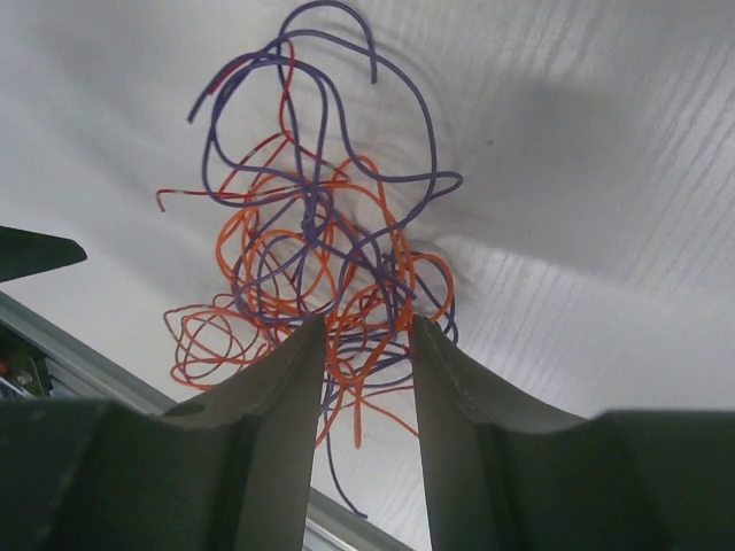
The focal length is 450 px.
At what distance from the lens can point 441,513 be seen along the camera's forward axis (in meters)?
0.09

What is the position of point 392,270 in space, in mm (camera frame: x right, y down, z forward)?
(9, -3, 199)

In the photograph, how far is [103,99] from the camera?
0.24 meters

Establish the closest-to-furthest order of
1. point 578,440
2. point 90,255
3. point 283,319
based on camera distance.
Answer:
1. point 578,440
2. point 283,319
3. point 90,255

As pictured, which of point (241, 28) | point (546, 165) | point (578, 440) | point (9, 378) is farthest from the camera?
point (9, 378)

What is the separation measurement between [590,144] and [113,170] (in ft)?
0.82

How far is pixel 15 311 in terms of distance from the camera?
406 mm

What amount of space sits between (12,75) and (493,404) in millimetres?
325

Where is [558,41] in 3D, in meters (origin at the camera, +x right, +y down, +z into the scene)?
(0.060, -0.076, 0.143)

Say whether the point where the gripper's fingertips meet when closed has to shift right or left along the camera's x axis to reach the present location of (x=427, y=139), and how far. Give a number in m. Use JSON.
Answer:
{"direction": "right", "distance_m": 0.023}

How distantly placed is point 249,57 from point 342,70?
0.04m

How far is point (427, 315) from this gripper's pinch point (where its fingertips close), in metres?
0.07

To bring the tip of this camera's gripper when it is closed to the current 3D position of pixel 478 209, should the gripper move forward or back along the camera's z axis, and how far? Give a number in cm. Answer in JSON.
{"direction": "forward", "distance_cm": 2.9}

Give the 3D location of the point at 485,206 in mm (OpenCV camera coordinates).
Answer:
(45, -28, 177)

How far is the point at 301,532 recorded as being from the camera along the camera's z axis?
10.6 cm

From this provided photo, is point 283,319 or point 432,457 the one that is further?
point 283,319

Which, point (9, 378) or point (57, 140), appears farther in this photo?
point (9, 378)

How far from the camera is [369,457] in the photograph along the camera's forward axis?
0.27 m

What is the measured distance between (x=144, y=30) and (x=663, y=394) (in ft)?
0.91

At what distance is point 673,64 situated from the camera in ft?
0.44

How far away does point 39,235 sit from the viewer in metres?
0.21

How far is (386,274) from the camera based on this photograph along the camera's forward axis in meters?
0.20

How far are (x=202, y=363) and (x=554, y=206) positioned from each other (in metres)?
0.24

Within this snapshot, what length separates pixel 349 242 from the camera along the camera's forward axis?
0.21m

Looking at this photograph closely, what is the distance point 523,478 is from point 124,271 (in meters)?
0.31

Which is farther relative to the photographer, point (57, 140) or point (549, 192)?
point (57, 140)

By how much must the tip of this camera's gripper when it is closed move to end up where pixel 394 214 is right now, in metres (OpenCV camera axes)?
(0.011, -0.045, 0.045)
